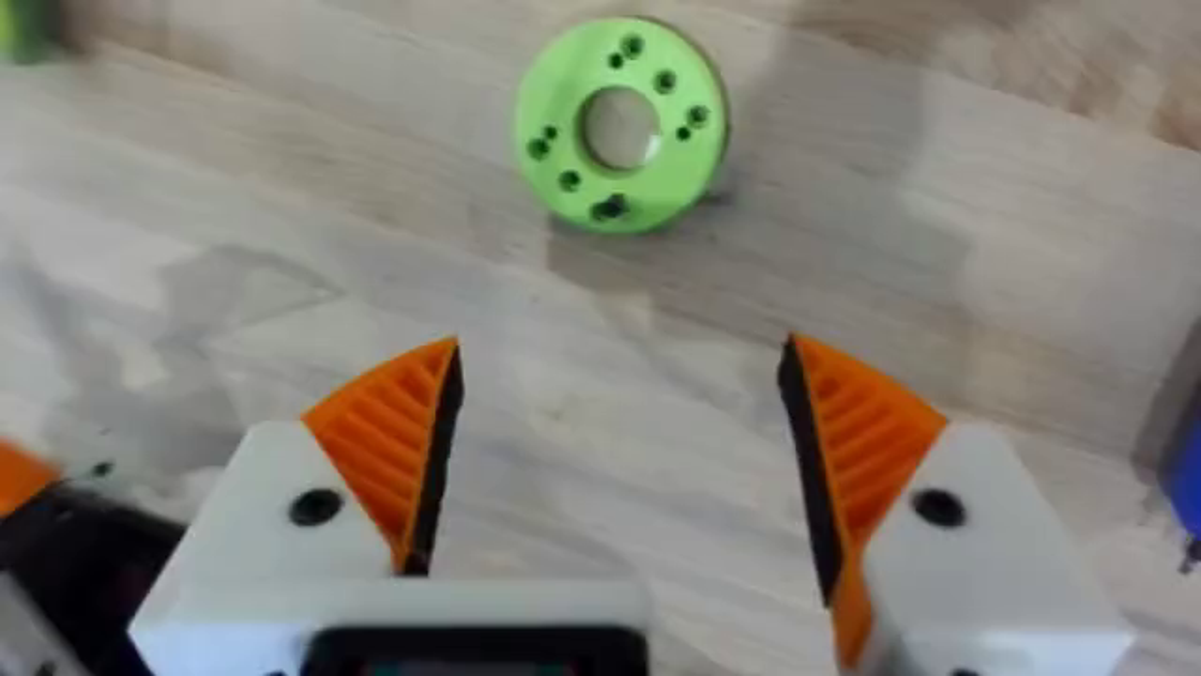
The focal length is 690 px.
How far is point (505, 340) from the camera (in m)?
0.356
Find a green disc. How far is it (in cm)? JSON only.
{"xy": [614, 53], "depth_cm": 27.8}
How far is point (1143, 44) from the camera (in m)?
0.265
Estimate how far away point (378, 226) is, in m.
0.343
